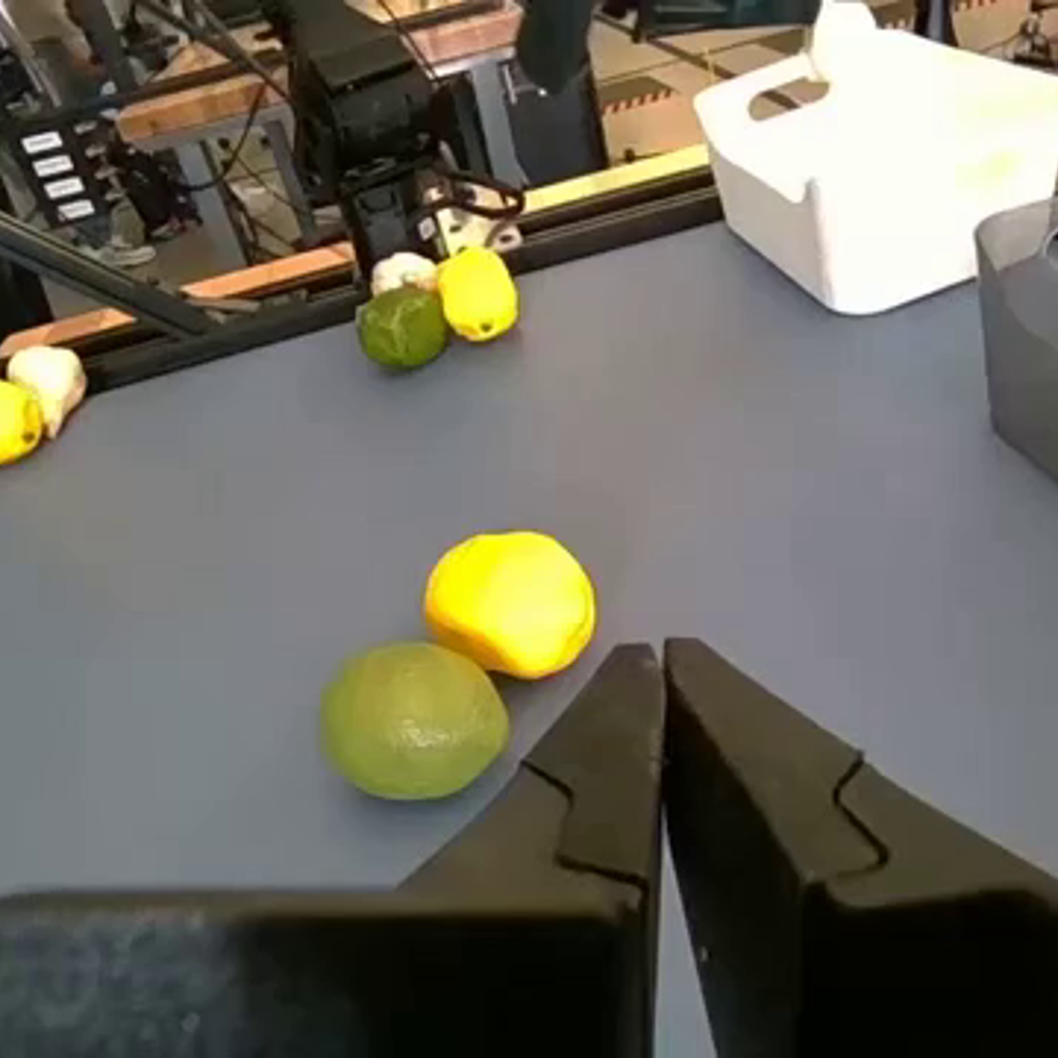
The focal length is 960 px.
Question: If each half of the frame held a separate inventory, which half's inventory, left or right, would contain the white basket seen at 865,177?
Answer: right

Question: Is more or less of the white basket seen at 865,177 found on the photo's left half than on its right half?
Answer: less

